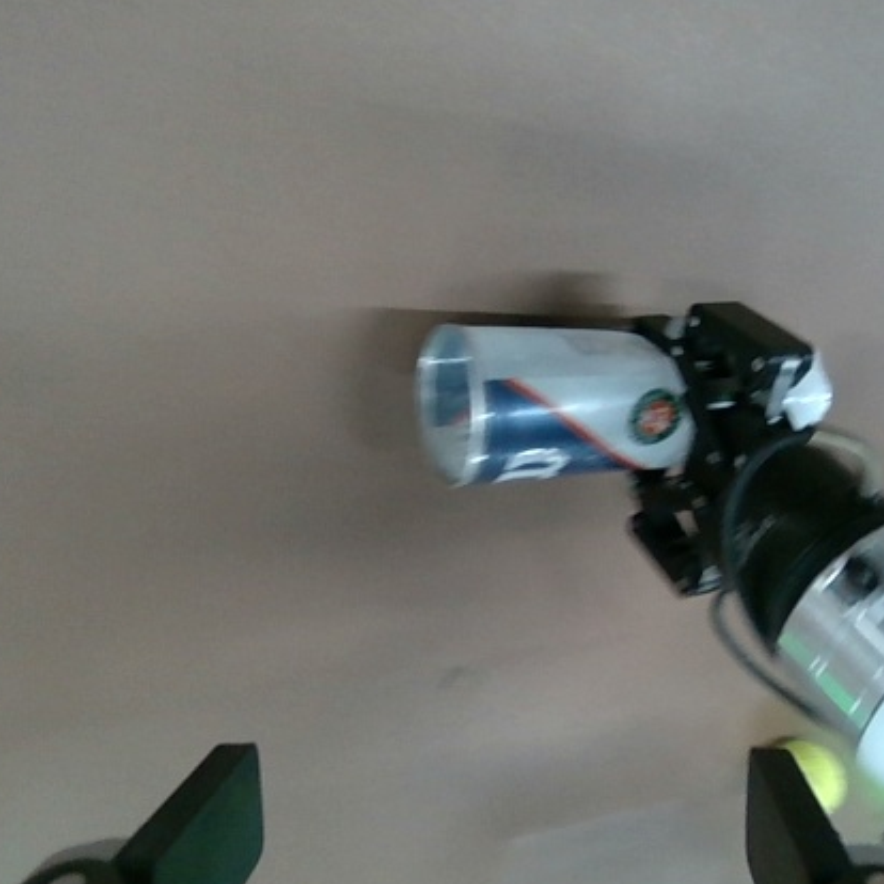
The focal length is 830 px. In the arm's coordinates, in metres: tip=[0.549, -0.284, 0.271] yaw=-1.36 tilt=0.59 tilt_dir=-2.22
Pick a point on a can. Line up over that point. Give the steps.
Can: pixel (517, 402)
Spot straight below the gripper: (289, 344)
Gap right in the image: about 0.079 m
Gap up in the image: about -0.008 m
Image right, in the arm's axes = (cos(yaw), sin(yaw)) = (cos(-1.36), sin(-1.36)) = (0.209, -0.978)
Image up, in the arm's axes = (-sin(yaw), cos(yaw)) = (0.978, 0.209)
Move = gap right * image right + gap up * image up = 0.079 * (0.209, -0.978) + (-0.008) * (0.978, 0.209) = (0.009, -0.079) m
New position = tip + move = (0.549, -0.284) + (0.009, -0.079) = (0.558, -0.363) m
Length of the move = sqrt(0.009^2 + (-0.079)^2) = 0.080 m
Already lined up (within 0.02 m)? 0.080 >= 0.02, so no
